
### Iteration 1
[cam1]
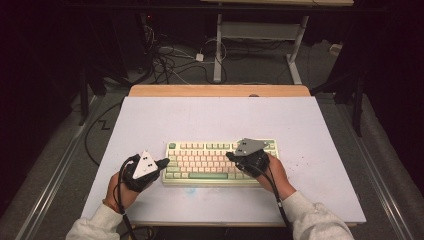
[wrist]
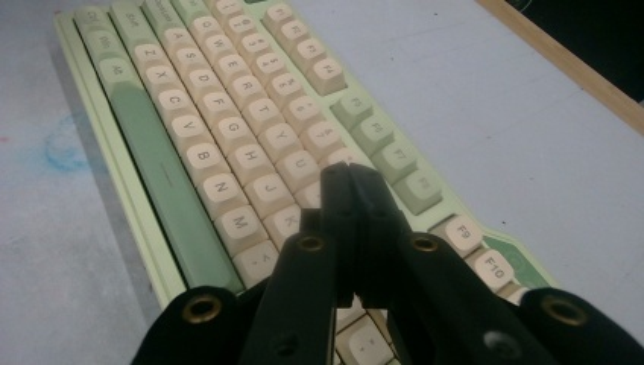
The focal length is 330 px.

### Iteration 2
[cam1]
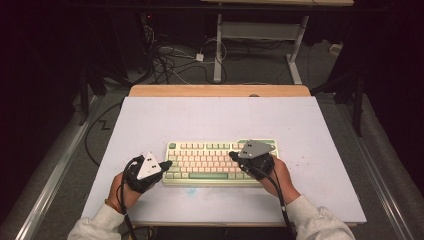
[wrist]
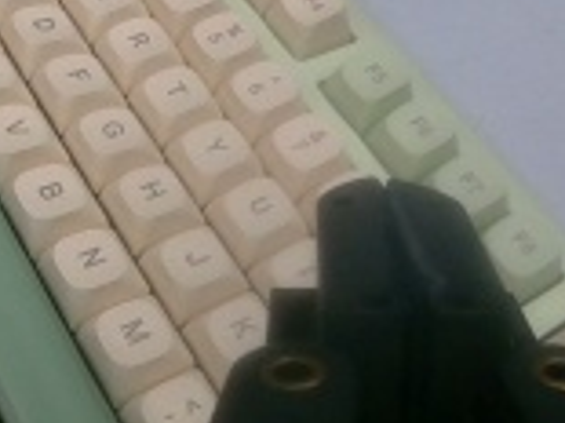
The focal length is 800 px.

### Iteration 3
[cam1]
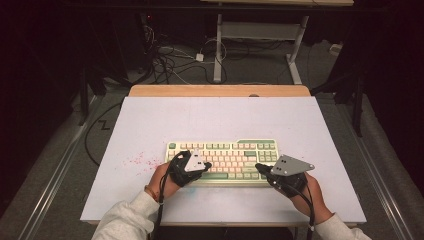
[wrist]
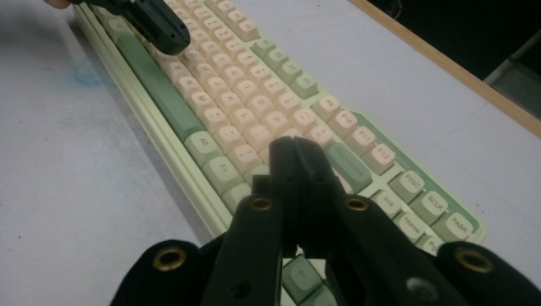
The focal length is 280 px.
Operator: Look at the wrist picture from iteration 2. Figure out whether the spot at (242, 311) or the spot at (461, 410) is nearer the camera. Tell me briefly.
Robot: Should be the spot at (461, 410).
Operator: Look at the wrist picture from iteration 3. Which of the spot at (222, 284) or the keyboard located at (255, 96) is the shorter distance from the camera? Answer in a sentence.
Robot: The spot at (222, 284) is nearer the lens.
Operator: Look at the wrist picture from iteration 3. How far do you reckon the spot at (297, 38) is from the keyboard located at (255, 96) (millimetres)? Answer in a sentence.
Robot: It's about 167 mm.
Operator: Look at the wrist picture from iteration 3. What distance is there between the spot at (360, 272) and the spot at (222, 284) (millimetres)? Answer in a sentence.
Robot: I'd say 29 mm.
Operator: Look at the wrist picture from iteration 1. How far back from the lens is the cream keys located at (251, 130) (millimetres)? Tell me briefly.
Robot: 171 mm, roughly.
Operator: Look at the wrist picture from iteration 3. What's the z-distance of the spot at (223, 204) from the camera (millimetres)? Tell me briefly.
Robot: Maybe 165 mm.
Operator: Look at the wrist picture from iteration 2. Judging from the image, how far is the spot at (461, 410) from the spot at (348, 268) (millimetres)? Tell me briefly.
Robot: Approximately 21 mm.
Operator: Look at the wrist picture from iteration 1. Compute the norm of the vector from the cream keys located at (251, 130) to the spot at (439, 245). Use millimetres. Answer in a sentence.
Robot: I'd say 123 mm.
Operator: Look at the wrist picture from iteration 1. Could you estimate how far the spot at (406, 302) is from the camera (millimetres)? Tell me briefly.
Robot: Around 70 mm.
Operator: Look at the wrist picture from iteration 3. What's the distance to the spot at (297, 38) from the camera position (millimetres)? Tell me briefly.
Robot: Somewhere near 345 mm.
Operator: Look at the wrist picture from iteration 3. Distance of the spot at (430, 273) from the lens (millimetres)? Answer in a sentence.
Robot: I'd say 52 mm.
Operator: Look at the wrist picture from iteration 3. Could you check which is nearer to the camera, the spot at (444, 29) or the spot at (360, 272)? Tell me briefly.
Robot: The spot at (360, 272).
